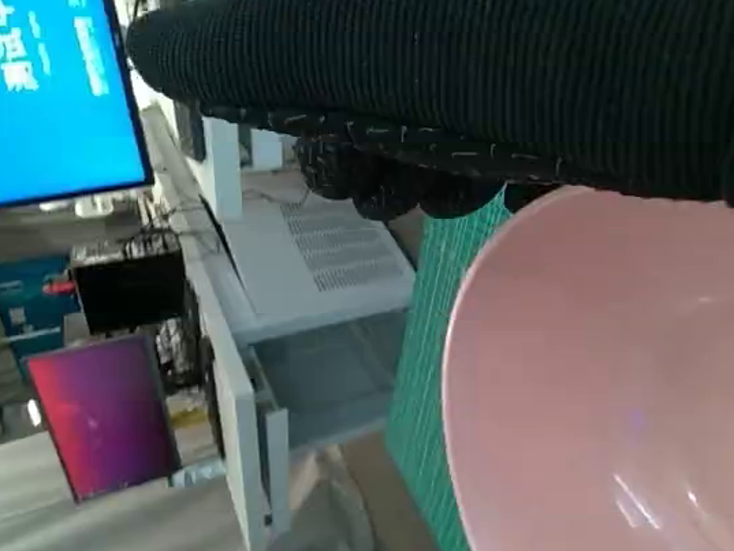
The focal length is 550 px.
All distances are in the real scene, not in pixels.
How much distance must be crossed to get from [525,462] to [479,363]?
40 millimetres

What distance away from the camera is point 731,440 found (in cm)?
15.6

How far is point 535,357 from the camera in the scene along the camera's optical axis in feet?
0.581

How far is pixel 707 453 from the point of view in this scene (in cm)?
16.2

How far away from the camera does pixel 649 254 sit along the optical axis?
147mm

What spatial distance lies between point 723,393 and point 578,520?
0.065 meters

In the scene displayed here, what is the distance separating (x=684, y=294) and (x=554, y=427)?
6.2 cm

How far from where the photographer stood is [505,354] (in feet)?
0.584

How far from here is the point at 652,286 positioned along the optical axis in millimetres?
154

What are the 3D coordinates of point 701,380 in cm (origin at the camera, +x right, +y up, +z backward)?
(10.0, -3.1, -16.0)

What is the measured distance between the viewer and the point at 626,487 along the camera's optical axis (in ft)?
0.593

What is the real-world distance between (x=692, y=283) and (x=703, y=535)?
0.264 ft

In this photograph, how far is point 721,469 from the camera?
159mm

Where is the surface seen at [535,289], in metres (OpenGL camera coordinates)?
(0.051, -0.004, -0.164)
